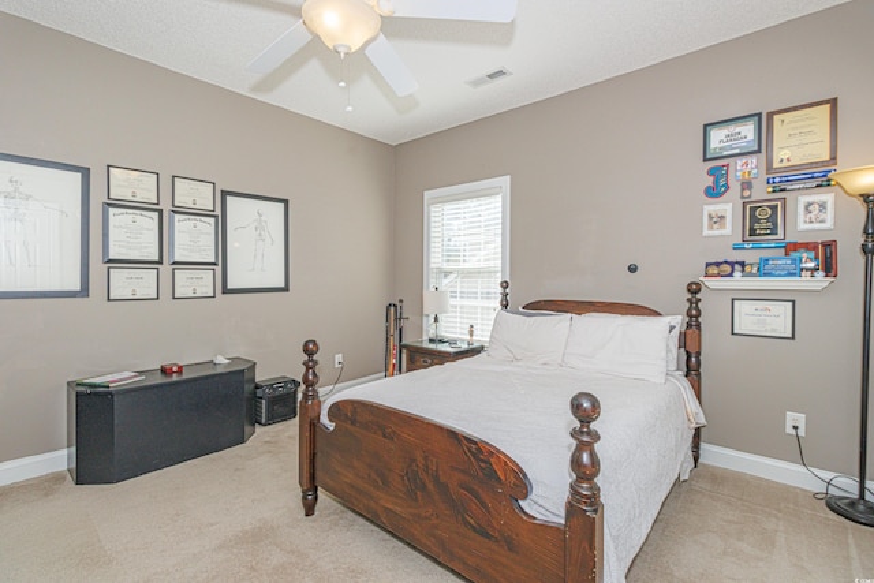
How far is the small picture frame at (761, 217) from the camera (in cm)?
262.3
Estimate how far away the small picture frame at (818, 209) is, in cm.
247.3
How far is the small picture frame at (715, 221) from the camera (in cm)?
278.7
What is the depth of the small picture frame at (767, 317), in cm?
263.9
